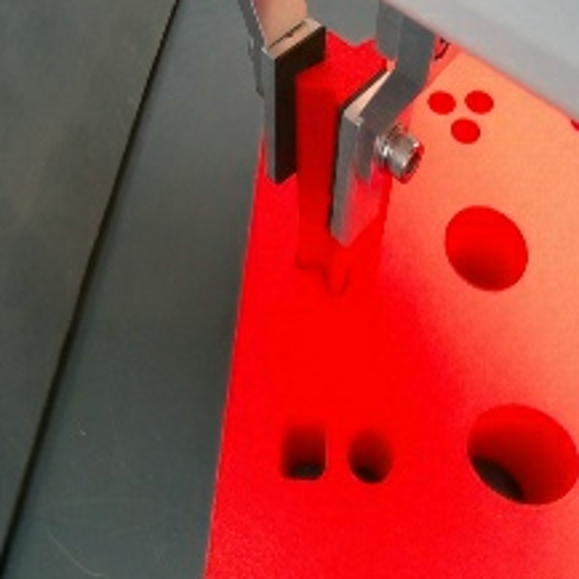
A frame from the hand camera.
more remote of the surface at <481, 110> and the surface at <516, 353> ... The surface at <481, 110>.
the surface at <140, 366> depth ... 24 cm.
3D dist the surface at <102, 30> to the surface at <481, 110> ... 27 cm.
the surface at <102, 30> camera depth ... 31 cm.
